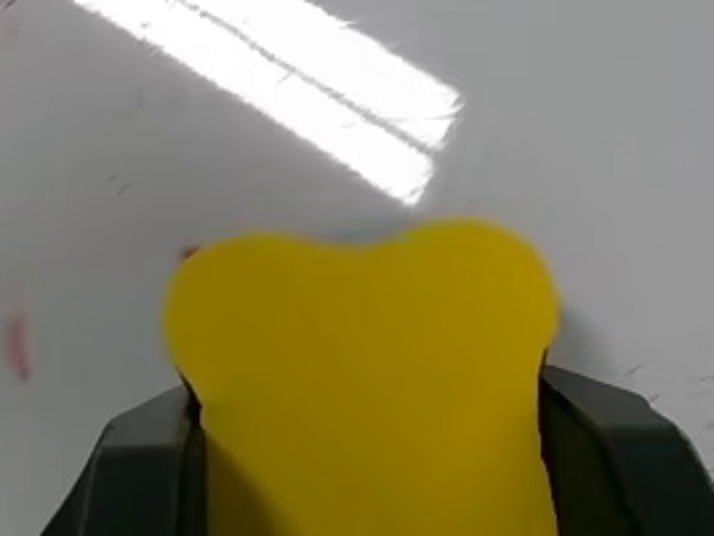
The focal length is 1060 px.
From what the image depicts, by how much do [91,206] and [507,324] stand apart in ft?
0.183

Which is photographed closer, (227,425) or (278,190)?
(227,425)

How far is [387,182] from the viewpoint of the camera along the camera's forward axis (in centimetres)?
12.1

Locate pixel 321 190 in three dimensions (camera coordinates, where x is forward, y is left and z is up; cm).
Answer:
(12.2, 0.4, 0.9)

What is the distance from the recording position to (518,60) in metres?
0.120

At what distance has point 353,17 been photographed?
124 mm

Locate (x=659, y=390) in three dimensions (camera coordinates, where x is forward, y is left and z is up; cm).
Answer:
(11.3, -3.1, -1.3)

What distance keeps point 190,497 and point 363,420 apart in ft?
0.057

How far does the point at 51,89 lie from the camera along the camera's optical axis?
12.7cm

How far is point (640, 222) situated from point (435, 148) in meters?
0.024

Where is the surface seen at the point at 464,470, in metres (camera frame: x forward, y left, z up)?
(0.088, -0.009, -0.017)

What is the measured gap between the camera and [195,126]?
125 millimetres

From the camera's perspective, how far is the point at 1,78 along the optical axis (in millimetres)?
128

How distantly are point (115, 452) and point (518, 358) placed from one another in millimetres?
35

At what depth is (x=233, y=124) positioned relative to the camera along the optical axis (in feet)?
0.407

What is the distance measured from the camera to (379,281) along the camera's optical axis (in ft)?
0.311

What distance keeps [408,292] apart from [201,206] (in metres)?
0.038

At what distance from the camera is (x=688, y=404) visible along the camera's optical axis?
0.369 ft
